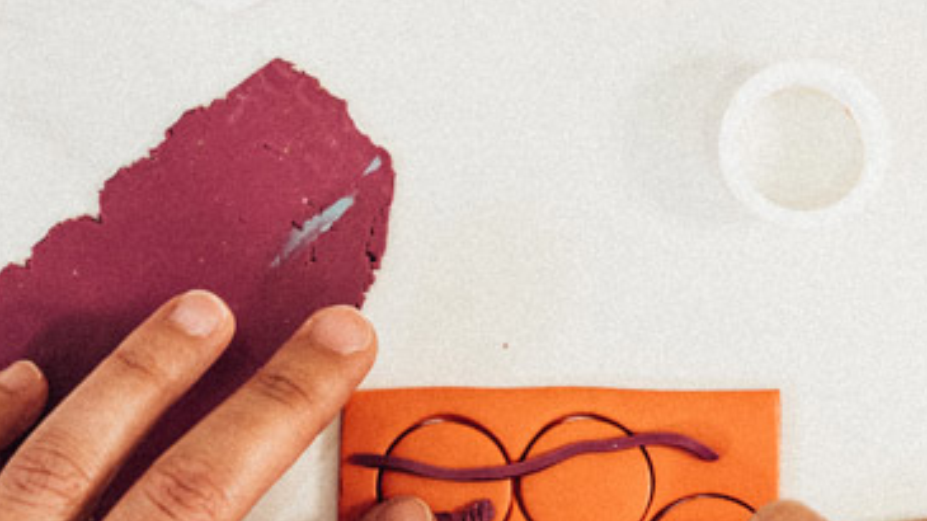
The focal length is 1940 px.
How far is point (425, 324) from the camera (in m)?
0.47
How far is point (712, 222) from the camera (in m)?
0.48
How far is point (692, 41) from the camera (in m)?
0.48
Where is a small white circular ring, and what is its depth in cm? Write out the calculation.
Pixel: (788, 85)
Opposite edges: (720, 169), (882, 110)
Apparent size = √((882 - 720)² + (169 - 110)²) = 172 px
Actual size ≈ 4.2 cm
Depth = focal length × actual size / apparent size = 1940 × 4.2 / 172 = 47.4 cm
